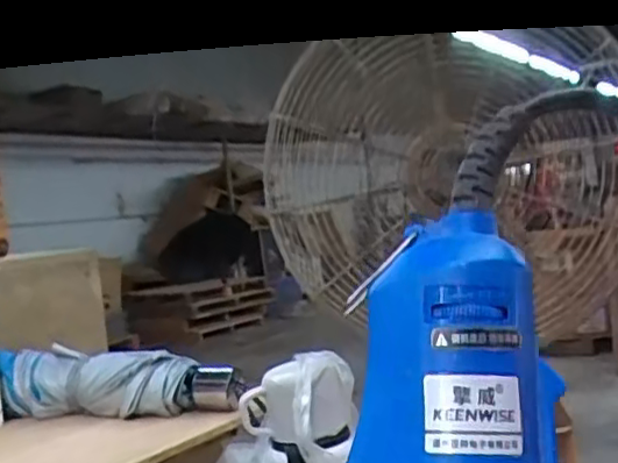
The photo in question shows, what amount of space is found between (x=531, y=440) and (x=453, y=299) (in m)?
0.036

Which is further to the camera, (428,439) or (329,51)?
(329,51)

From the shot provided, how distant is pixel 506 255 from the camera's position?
174 millimetres

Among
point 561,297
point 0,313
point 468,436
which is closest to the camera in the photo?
point 468,436

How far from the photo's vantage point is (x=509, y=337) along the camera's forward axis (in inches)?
6.43

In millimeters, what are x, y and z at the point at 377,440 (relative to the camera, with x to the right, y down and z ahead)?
(16, 49, 166)

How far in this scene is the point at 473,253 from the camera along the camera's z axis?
172 mm

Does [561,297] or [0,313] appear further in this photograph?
[561,297]

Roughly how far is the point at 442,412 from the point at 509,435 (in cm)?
1.6

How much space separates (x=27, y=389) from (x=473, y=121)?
0.669 m

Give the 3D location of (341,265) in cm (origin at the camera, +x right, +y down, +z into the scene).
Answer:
(4.8, 5.1, 103.9)

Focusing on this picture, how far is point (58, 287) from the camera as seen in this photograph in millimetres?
895

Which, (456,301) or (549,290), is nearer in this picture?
(456,301)

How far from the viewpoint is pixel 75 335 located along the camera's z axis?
898 mm

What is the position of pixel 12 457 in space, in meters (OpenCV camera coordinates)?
(-0.245, 0.187, 0.586)

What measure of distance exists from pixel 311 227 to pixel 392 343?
2.768ft

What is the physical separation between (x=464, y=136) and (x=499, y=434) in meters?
0.912

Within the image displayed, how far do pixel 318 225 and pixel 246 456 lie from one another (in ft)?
1.506

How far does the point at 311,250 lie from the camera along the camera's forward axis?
1049 millimetres

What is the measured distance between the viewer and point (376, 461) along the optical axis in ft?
0.537

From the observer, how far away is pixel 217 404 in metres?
0.659

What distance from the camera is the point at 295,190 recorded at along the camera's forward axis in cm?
119.4

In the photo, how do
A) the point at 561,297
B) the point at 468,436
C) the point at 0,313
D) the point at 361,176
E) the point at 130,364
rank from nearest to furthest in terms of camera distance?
the point at 468,436 < the point at 130,364 < the point at 0,313 < the point at 561,297 < the point at 361,176
